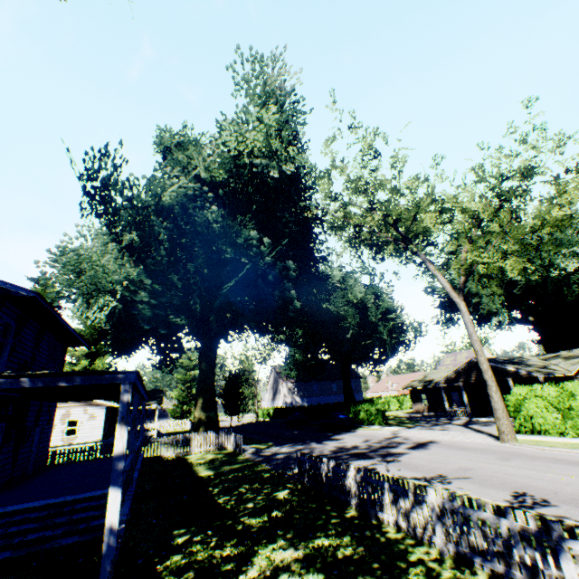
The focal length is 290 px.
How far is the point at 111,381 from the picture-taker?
7.01m

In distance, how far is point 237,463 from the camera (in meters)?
18.4

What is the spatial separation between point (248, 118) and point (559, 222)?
21121mm

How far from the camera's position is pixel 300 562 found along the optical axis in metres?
6.67

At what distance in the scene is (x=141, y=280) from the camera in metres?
25.7

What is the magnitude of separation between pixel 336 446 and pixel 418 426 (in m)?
11.6

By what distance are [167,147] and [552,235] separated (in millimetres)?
47817

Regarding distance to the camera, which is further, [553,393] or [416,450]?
[553,393]

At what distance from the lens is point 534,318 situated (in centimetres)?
3978

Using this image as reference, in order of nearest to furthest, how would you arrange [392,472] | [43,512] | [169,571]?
[169,571]
[43,512]
[392,472]

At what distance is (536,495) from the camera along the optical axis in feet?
30.3

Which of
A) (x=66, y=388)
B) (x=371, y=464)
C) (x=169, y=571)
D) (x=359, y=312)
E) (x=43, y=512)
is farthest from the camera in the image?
(x=359, y=312)

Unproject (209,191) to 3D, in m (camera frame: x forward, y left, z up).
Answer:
(20.55, 5.68, 6.97)

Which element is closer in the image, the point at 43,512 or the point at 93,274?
the point at 43,512

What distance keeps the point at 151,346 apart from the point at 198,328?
835cm

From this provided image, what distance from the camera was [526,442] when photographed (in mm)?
16312

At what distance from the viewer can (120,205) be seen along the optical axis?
1662 centimetres

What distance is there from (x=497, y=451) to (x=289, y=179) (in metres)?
20.6

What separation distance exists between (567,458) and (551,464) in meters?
1.60

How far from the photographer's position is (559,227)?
19.0m

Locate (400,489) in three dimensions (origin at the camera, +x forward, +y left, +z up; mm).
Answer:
(7648, -2928, -5294)

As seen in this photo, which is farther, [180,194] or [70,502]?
[180,194]

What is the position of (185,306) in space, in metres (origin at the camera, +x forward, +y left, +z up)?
(22.23, 7.96, -1.29)
